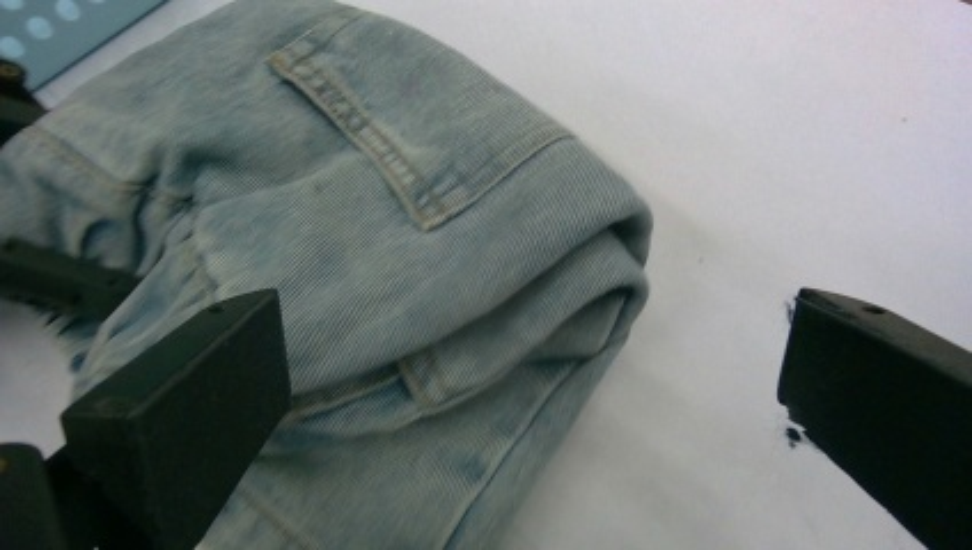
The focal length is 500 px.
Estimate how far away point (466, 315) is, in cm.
12.6
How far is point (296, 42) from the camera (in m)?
0.171
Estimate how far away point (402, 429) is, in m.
0.151
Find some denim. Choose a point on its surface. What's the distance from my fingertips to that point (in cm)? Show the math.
Where the fingertips would meet: pixel (524, 303), depth ≈ 11.2 cm
Denim: pixel (379, 230), depth ≈ 14.1 cm
Forward = object depth - fingertip depth = 14.1 - 11.2 = 2.9 cm
Right of the fingertips ≈ -3.9 cm
Down from the fingertips ≈ -1.9 cm
Distance = √(forward² + right² + down²) = √(2.9² + (-3.9)² + (-1.9)²) = 5.2 cm
